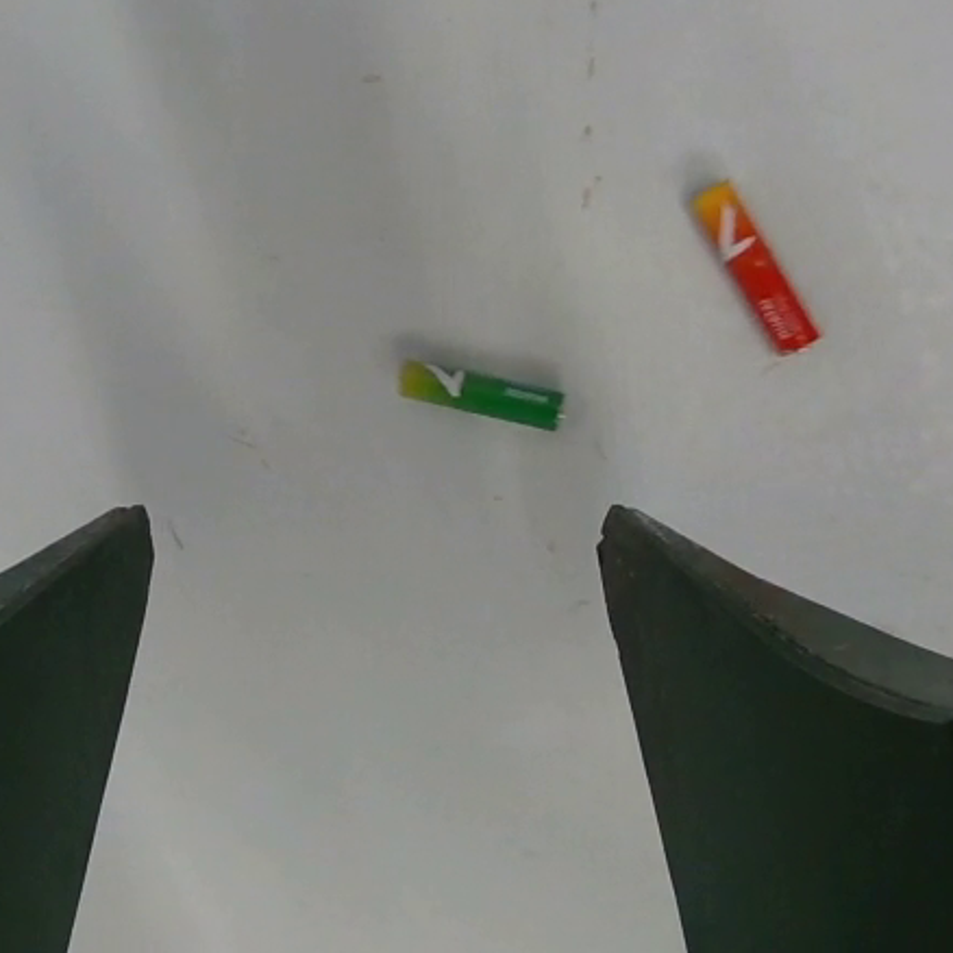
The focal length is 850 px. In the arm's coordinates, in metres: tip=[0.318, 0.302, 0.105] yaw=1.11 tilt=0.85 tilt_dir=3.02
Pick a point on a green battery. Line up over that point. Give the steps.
Green battery: at (481, 394)
Spot straight below the gripper: (493, 468)
Gap right in the picture ≈ -0.001 m
Gap up in the picture ≈ 0.020 m
Picture right, in the arm's axes = (cos(yaw), sin(yaw)) = (cos(1.11), sin(1.11)) = (0.445, 0.896)
Picture up, in the arm's axes = (-sin(yaw), cos(yaw)) = (-0.896, 0.445)
Move = gap right × picture right + gap up × picture up = -0.001 × (0.445, 0.896) + 0.020 × (-0.896, 0.445) = (-0.018, 0.008) m
Target = tip + move = (0.318, 0.302) + (-0.018, 0.008) = (0.300, 0.310) m
Distance to move = √((-0.018)² + 0.008²) = 0.01970 m
Lined up before moving (within 0.02 m)? 0.01970 < 0.02, so yes
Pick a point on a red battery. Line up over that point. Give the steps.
Red battery: at (753, 268)
Spot straight below the gripper: (493, 468)
Gap right in the picture ≈ 0.064 m
Gap up in the picture ≈ 0.049 m
Picture right, in the arm's axes = (cos(yaw), sin(yaw)) = (cos(1.11), sin(1.11)) = (0.445, 0.896)
Picture up, in the arm's axes = (-sin(yaw), cos(yaw)) = (-0.896, 0.445)
Move = gap right × picture right + gap up × picture up = 0.064 × (0.445, 0.896) + 0.049 × (-0.896, 0.445) = (-0.015, 0.079) m
Target = tip + move = (0.318, 0.302) + (-0.015, 0.079) = (0.303, 0.381) m
Distance to move = √((-0.015)² + 0.079²) = 0.080 m
Lined up before moving (within 0.02 m)? 0.080 ≥ 0.02, so no
